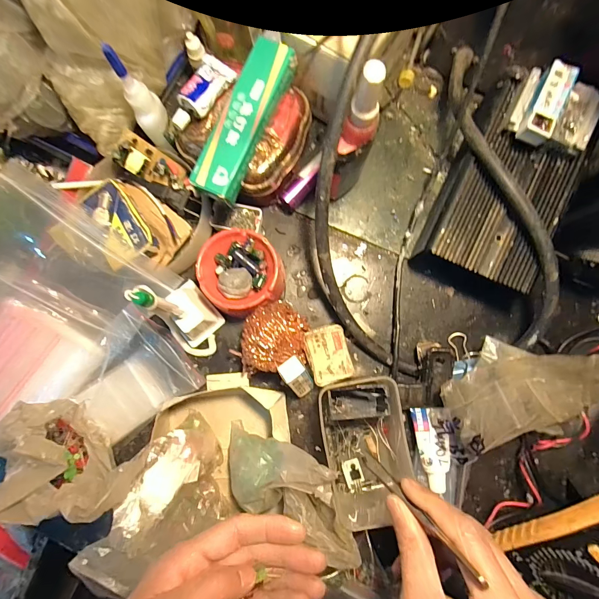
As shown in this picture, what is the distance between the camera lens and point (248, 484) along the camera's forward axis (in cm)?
28.3

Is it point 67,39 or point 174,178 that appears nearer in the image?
point 67,39

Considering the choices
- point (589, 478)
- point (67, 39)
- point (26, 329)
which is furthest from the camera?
point (589, 478)

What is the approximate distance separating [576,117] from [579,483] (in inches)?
13.73

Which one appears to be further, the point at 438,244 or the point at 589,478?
the point at 589,478

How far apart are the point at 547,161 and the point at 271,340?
0.989ft

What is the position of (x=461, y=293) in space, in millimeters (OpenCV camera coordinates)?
(175, -7, 352)

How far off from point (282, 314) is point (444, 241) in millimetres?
167

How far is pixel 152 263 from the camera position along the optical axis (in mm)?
325

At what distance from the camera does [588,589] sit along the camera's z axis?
0.257 meters

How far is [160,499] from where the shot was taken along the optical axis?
0.272 meters

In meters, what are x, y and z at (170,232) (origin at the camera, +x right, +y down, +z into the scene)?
(-0.131, -0.068, 0.331)

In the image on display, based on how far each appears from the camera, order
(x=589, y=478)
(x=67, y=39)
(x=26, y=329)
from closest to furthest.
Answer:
(x=67, y=39)
(x=26, y=329)
(x=589, y=478)

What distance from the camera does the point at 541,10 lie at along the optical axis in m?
0.269

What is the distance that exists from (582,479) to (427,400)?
0.596ft

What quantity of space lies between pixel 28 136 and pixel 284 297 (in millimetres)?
296

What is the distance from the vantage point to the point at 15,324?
0.958 feet

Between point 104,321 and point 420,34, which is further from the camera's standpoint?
point 420,34

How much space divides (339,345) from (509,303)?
191mm

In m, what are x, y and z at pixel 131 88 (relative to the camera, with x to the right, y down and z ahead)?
(-0.144, -0.181, 0.280)

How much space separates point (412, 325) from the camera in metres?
0.349

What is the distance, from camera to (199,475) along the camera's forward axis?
12.02 inches

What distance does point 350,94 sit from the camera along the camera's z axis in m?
0.232
